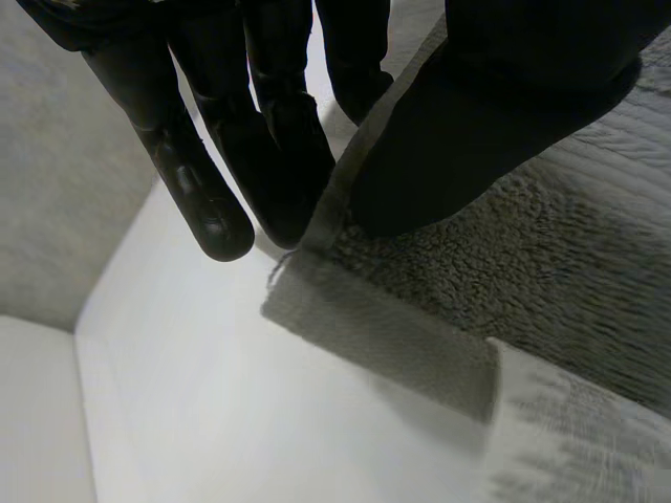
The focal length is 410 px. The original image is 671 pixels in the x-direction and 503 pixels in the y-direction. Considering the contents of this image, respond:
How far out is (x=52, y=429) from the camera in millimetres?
435

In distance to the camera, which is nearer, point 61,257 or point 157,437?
point 157,437

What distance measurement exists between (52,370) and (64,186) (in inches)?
10.10

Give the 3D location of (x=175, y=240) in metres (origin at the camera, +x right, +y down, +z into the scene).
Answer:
(-0.201, -0.018, 0.513)

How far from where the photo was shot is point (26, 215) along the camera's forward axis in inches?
22.49

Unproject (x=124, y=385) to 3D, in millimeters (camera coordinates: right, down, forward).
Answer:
(-226, 139, 436)

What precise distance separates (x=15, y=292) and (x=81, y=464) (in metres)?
0.32

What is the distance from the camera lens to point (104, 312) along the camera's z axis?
56.9 centimetres

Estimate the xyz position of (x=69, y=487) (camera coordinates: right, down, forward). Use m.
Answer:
(-0.247, 0.216, 0.378)

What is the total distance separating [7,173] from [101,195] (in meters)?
0.11

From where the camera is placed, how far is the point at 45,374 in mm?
512

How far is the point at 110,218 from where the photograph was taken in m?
0.63

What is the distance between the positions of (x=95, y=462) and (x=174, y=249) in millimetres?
238

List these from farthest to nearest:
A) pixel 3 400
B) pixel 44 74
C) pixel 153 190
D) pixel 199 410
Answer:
1. pixel 153 190
2. pixel 44 74
3. pixel 3 400
4. pixel 199 410

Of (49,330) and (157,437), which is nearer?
(157,437)

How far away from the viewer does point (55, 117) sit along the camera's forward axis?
55.6 centimetres

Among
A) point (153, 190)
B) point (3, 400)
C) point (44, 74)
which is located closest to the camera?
point (3, 400)

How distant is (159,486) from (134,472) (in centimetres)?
4.9

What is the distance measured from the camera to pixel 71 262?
621mm

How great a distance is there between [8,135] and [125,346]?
0.33 m

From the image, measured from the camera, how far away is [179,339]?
39.2cm

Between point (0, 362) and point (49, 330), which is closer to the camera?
point (0, 362)

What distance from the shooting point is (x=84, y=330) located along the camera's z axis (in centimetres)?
59.8
